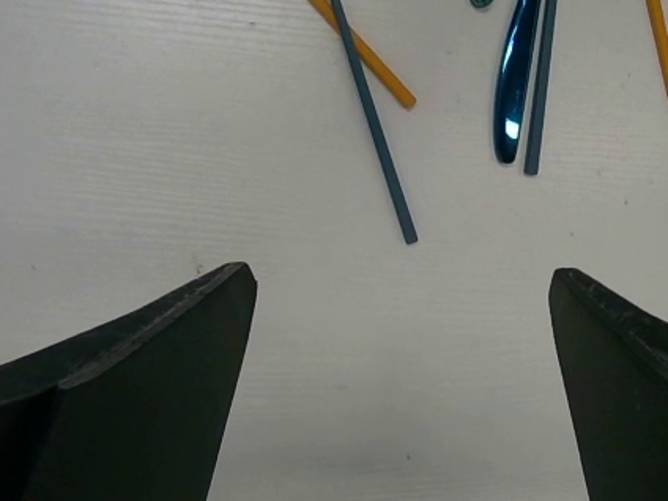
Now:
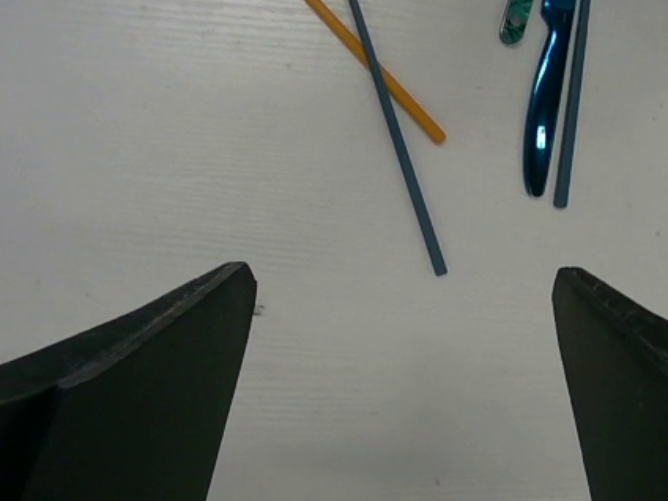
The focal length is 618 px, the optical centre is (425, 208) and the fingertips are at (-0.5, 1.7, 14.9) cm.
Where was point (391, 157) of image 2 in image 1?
[360, 122]
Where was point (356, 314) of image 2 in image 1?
[324, 285]
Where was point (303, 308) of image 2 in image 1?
[268, 279]
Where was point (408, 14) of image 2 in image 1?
out of view
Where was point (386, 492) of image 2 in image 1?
[356, 469]
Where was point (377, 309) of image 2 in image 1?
[345, 279]
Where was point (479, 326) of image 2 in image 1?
[450, 296]
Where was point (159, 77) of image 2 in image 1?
[112, 34]
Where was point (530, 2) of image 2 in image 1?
out of view
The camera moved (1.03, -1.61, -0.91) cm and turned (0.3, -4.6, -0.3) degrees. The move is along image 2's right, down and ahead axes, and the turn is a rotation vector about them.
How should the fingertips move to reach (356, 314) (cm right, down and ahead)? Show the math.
Match in image 1: (324, 285)
Lens distortion: small
Corrected for the turn = (324, 285) rotated by (-0.3, 4.6, 0.3) degrees = (374, 287)
Disparity in y = 287 - 314 = -27 px
Pixels from centre = 287 - 208 = 79 px
Depth = (focal length * move down - pixels from centre * move ahead) / disparity = (618 * (-1.61) - 79 * (-0.91)) / (-27) = (-994.98 - (-71.89)) / (-27) = -923.09 / (-27) = 34.2 cm
Right of the camera = (x - centre x) * depth / focal length = (356 - 425) * 34.2 / 618 = -3.8 cm
Down from the camera = (y - centre y) * depth / focal length = (314 - 208) * 34.2 / 618 = 5.9 cm
Offset = (right, down, depth) - fingertips = (-3.8, 5.9, 34.2) - (-0.5, 1.7, 14.9) = (-3.3, 4.2, 19.3) cm
Between the fingers? no
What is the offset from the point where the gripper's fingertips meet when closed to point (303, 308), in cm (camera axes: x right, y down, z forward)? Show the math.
Match in image 1: (268, 279)
Lens distortion: small
Corrected for the turn = (268, 279) rotated by (-0.3, 4.6, 0.3) degrees = (319, 280)
Disparity in y = 280 - 308 = -28 px
Pixels from centre = 280 - 208 = 72 px
Depth = (focal length * move down - pixels from centre * move ahead) / disparity = (618 * (-1.61) - 72 * (-0.91)) / (-28) = (-994.98 - (-65.52)) / (-28) = -929.46 / (-28) = 33.2 cm
Right of the camera = (x - centre x) * depth / focal length = (303 - 425) * 33.2 / 618 = -6.6 cm
Down from the camera = (y - centre y) * depth / focal length = (308 - 208) * 33.2 / 618 = 5.4 cm
Offset = (right, down, depth) - fingertips = (-6.6, 5.4, 33.2) - (-0.5, 1.7, 14.9) = (-6.1, 3.7, 18.3) cm
Between the fingers? no
